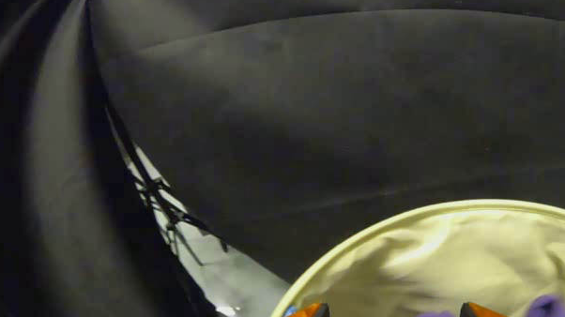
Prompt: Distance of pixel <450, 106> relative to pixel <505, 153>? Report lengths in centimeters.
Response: approx. 15.7 centimeters

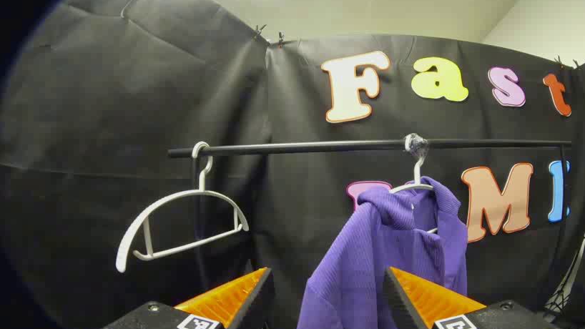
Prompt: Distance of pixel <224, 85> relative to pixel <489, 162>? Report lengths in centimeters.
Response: approx. 92.9 centimeters

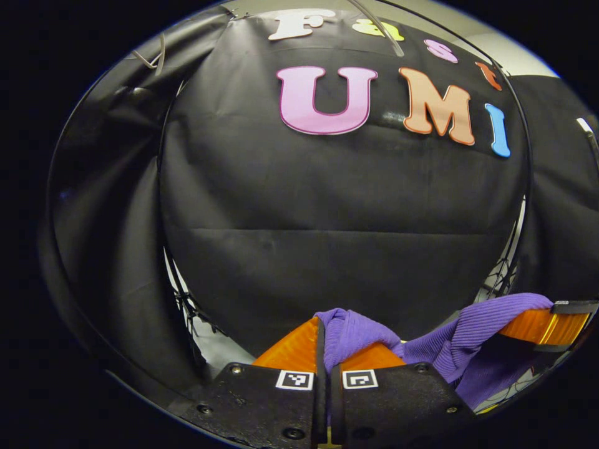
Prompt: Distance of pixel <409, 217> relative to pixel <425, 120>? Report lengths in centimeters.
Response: approx. 35.4 centimeters

